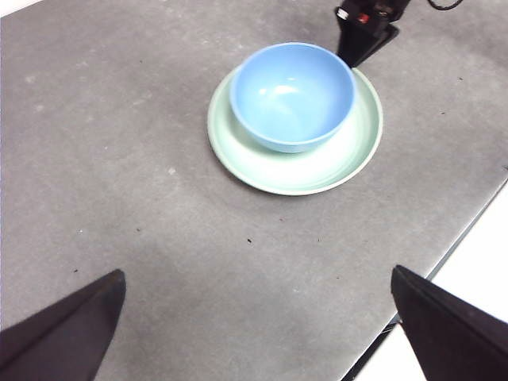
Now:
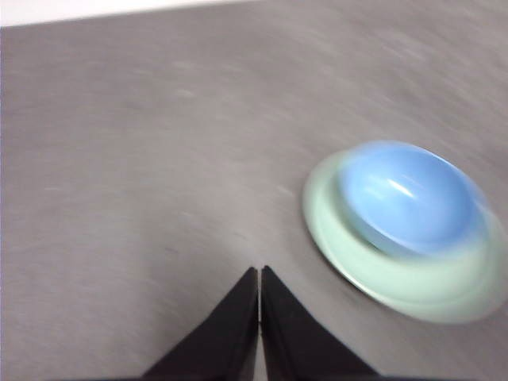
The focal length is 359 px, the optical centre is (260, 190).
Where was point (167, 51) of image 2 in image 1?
[4, 68]
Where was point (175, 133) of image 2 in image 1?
[41, 153]
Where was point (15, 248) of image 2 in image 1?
out of view
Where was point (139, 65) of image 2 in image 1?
out of view
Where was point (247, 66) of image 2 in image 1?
[94, 55]
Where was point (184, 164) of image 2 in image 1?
[62, 180]
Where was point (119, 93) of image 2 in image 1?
out of view
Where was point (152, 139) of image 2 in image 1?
[20, 167]
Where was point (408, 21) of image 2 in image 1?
out of view
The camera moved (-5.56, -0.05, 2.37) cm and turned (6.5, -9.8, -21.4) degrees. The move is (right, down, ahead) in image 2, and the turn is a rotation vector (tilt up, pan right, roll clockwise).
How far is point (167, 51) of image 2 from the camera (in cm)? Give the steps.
Match in image 1: (4, 68)
Lens distortion: small
Corrected for the turn = (4, 68) rotated by (-6.5, 9.8, 21.4) degrees = (139, 56)
Parallax in x = 139 - 167 = -28 px
Pixels from centre = 139 - 260 = -121 px
Depth = (focal length · move right - pixels from centre · move ahead) / parallax = (359 · (-5.56) - (-121) · 2.37) / (-28) = (-1996.04 - (-286.77)) / (-28) = -1709.27 / (-28) = 61.0 cm
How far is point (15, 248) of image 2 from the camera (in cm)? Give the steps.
Match in image 1: out of view, so can't triangulate
Depth by eye ≈ 36.5 cm
